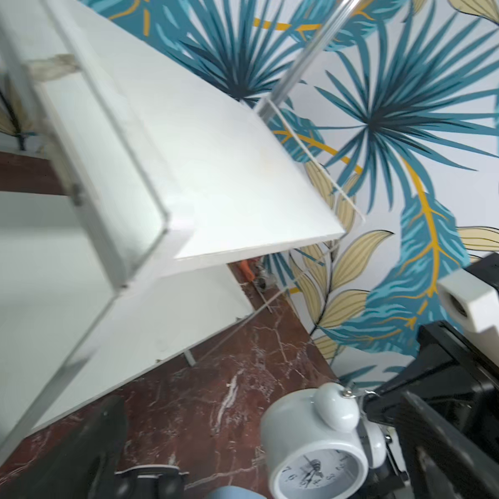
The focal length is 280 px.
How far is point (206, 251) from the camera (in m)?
0.12
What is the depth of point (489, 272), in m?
0.19
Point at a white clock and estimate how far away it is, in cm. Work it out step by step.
Position in the image: (297, 461)
Endpoints: (265, 453), (381, 433)
Size in the image = sqrt((381 - 265)^2 + (453 - 433)^2) = 118 px
True size ≈ 9.6 cm
Depth = focal length * true size / size in the image = 280 * 9.6 / 118 = 22.8 cm
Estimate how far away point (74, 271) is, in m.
0.26
